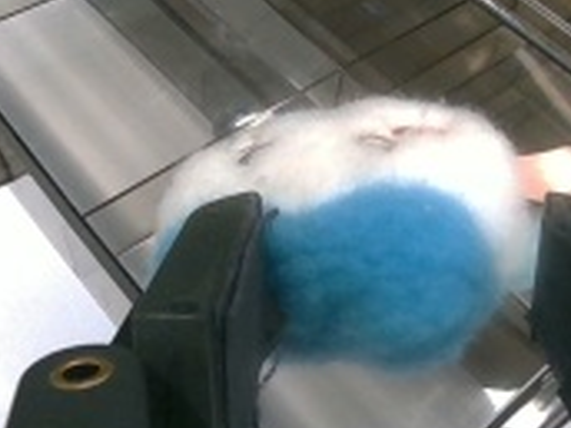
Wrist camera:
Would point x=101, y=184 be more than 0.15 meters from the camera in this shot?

Yes

